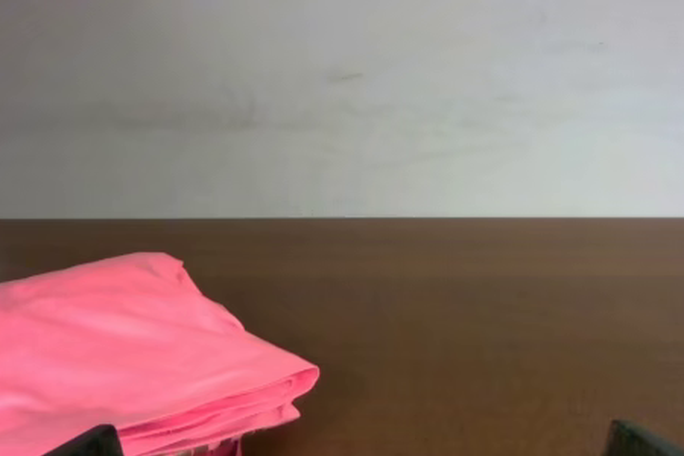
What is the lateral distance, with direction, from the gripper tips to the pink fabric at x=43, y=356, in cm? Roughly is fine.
17 cm to the left

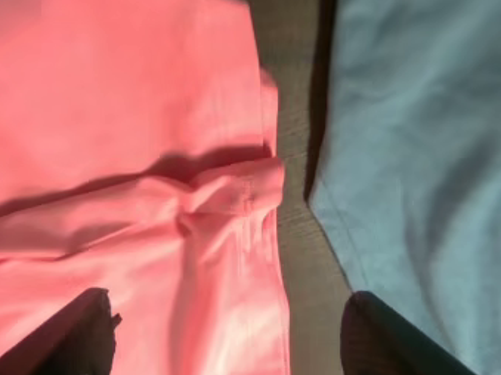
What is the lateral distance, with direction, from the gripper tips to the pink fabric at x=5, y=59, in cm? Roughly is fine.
8 cm to the left

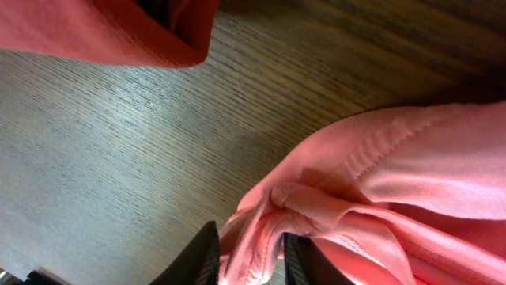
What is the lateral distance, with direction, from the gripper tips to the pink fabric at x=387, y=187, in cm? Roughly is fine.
4 cm to the right

